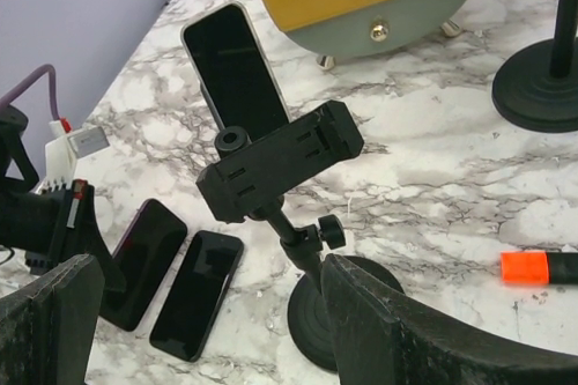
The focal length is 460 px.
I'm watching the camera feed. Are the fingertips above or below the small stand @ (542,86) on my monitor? The fingertips appear below the small stand @ (542,86) in the image.
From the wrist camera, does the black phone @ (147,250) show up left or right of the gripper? I'm going with left.
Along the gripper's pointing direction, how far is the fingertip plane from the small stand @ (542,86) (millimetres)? That'd be 288 millimetres.
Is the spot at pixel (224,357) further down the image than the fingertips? Yes.
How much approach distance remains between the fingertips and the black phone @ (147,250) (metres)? The black phone @ (147,250) is 0.227 metres ahead.
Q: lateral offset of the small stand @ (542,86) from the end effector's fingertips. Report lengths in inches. Approximately 12.4 inches right.
